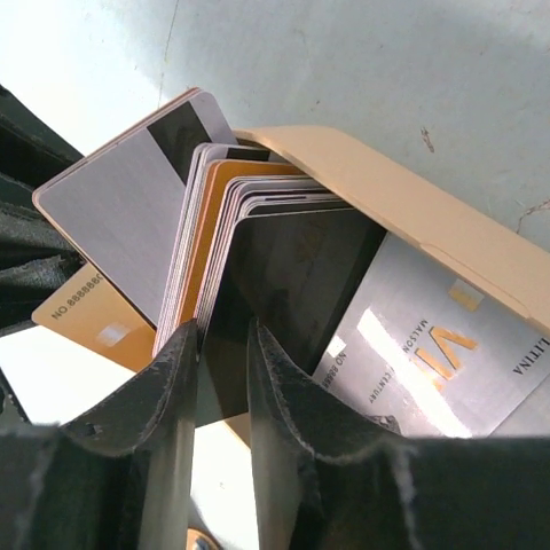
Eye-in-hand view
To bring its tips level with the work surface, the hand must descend 53 mm.
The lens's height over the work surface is 145 mm.
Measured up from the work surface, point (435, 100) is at 0 mm.
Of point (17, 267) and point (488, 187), point (17, 267) is higher.
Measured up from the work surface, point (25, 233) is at 87 mm.
